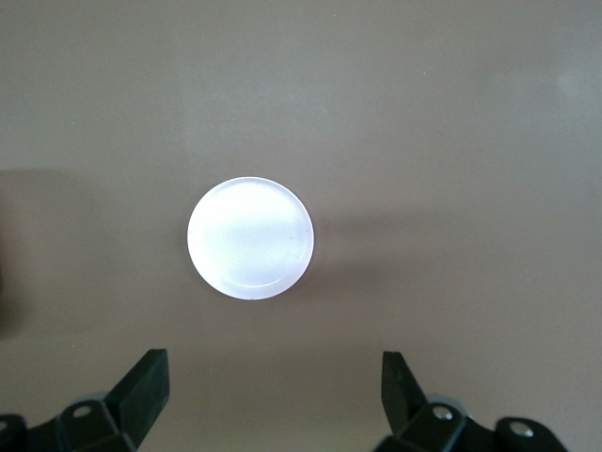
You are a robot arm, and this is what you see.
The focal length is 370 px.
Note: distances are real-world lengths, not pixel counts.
Measure the straight-line distance from the spot at (193,245) to the spot at (315,178). Answer: approx. 0.206 m
How far off is the spot at (217,427) from whoever took this picture? Answer: approx. 0.610 m
What's the as-the-crow-flies distance from the spot at (189,293) to the spot at (217,427)? Answer: approx. 0.242 m
Can you tell how far the spot at (254,215) is from the camera? Answer: approx. 0.545 m
What's the z-distance of the spot at (315,178) from the camera? Answer: approx. 0.539 m
From this vantage point, how far off is the spot at (502,358)? Answer: approx. 0.600 m
Could you check if the spot at (193,245) is closer to the camera than 0.27 m? Answer: no
